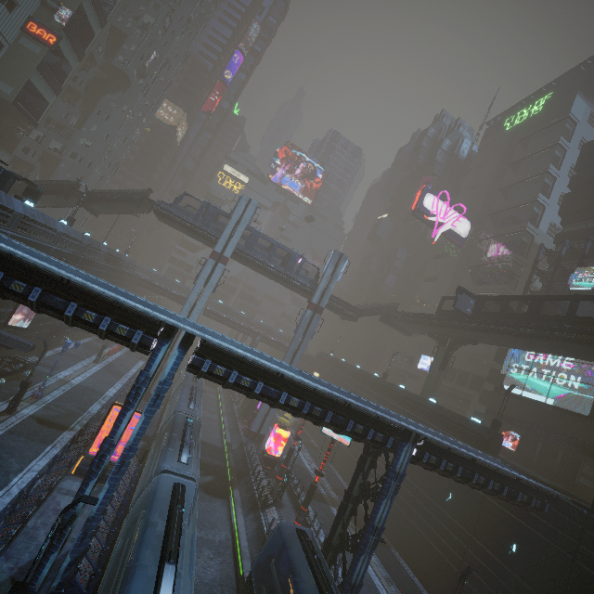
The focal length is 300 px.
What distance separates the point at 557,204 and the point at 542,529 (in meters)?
55.0

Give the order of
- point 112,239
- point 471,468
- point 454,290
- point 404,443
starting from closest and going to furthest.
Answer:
point 404,443 → point 471,468 → point 454,290 → point 112,239

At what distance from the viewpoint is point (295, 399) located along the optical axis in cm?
1472

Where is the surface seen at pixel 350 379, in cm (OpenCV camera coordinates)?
(874, 1345, 4862)

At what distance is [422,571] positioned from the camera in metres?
25.4

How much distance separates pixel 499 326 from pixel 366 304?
20918 millimetres

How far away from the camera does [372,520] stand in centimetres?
1594

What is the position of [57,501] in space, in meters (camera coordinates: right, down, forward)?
(-13.30, 11.35, 16.47)

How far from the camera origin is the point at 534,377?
113 ft

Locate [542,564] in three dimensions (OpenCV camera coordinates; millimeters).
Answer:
(15834, 17271, 19156)

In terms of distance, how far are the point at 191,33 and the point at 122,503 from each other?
81947 mm

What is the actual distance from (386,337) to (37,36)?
7793 centimetres

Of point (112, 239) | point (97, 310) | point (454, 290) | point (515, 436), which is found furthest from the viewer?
point (112, 239)

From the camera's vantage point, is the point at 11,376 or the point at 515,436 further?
the point at 515,436

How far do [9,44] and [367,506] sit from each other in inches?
2290

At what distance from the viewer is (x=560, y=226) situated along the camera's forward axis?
2092 inches

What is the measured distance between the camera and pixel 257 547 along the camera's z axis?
2111cm

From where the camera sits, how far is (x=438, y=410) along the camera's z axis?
32188 mm

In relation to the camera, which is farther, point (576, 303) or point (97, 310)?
point (576, 303)

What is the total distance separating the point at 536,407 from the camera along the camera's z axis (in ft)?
108

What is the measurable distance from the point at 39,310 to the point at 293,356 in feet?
96.2

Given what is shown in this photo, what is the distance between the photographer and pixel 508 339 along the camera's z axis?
3062 cm

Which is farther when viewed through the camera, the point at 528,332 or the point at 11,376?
the point at 528,332
